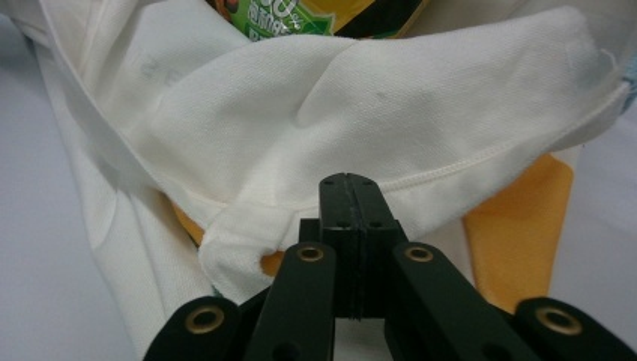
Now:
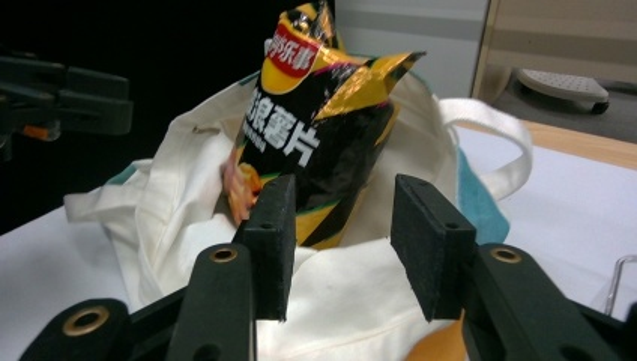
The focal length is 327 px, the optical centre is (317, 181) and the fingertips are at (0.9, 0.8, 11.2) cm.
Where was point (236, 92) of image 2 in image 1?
out of view
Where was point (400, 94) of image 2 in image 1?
out of view
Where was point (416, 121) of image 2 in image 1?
out of view
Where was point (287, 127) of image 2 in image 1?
out of view
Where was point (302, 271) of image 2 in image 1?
[333, 70]
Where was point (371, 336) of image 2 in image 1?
[438, 177]
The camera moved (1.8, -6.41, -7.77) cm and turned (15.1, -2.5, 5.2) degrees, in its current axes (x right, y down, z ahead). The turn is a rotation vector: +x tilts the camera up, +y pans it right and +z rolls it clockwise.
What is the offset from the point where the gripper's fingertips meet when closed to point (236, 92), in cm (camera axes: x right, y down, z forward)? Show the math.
Same point in image 1: out of view, so can't triangulate
Depth: about 30.9 cm
Right of the camera = (x - centre x) * depth / focal length = (236 - 317) * 30.9 / 327 = -7.7 cm
Down from the camera = (y - centre y) * depth / focal length = (92 - 181) * 30.9 / 327 = -8.4 cm
Offset = (right, down, depth) - fingertips = (-7.7, -8.4, 30.9) - (0.9, 0.8, 11.2) = (-8.6, -9.2, 19.7) cm
Would closing now pinch that exact spot? no
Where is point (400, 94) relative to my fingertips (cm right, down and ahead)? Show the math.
Same point in image 1: out of view, so can't triangulate
Depth: about 26.0 cm
Right of the camera = (x - centre x) * depth / focal length = (400 - 317) * 26.0 / 327 = 6.6 cm
Down from the camera = (y - centre y) * depth / focal length = (94 - 181) * 26.0 / 327 = -6.9 cm
Offset = (right, down, depth) - fingertips = (6.6, -6.9, 26.0) - (0.9, 0.8, 11.2) = (5.7, -7.7, 14.8) cm
Would closing now pinch that exact spot? no
